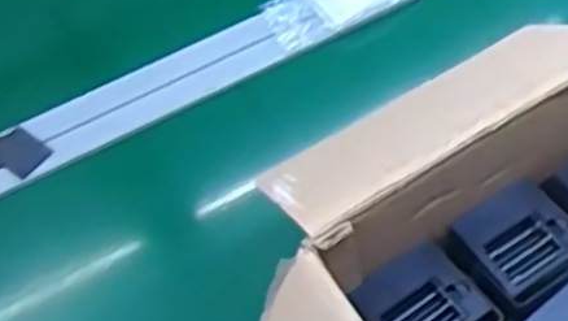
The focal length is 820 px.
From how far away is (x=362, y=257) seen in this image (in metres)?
0.64

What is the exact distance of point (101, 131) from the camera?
99.4 centimetres

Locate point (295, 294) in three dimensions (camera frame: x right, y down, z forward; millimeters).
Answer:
(8, 94, 578)

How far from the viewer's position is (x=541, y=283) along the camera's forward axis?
0.63 meters

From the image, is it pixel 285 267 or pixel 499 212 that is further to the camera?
pixel 499 212

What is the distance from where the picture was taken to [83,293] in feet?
5.33

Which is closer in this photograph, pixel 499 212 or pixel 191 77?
pixel 499 212

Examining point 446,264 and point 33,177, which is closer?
point 446,264

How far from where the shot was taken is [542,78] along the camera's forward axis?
60.9cm

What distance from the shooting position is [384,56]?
110.1 cm

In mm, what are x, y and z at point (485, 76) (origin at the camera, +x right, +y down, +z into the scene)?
(171, -72, 684)

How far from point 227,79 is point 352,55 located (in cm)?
17.0

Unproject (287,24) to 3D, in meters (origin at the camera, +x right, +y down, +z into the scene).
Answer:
(0.005, -0.168, 1.018)

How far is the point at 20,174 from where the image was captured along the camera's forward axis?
0.98 metres

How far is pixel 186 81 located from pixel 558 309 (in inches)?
21.87

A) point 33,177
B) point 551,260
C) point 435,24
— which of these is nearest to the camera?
point 551,260

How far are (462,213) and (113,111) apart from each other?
0.49 metres

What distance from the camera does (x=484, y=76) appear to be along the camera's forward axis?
0.69 m

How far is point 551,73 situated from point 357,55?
475 millimetres

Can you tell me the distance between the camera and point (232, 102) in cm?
102.7

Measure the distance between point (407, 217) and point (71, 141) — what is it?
50.1 centimetres

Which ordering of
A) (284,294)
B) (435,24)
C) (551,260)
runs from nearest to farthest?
1. (284,294)
2. (551,260)
3. (435,24)

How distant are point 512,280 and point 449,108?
147 millimetres
